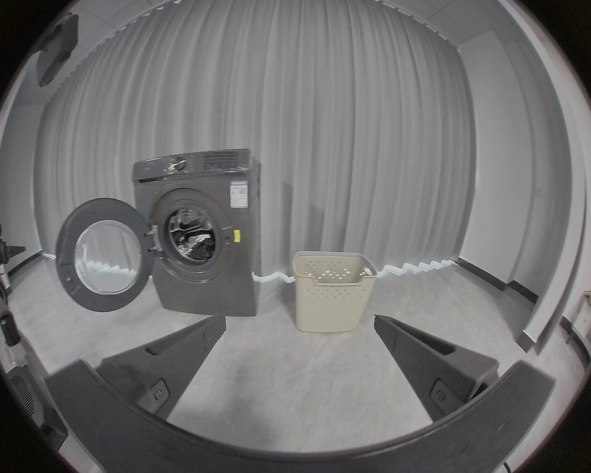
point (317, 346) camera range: 0.66 m.
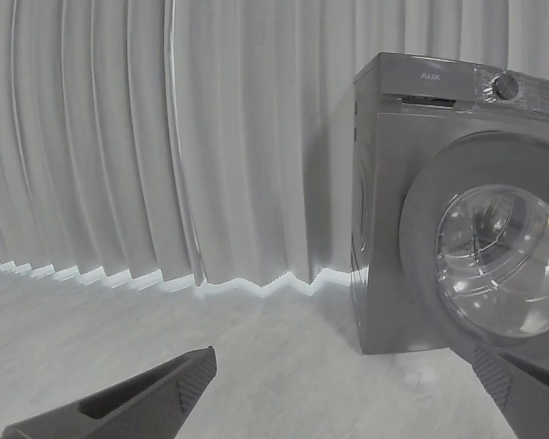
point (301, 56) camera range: 0.82 m.
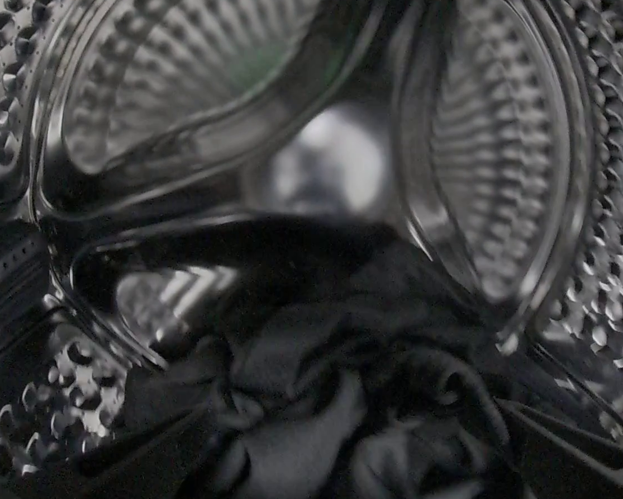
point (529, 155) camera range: 0.24 m.
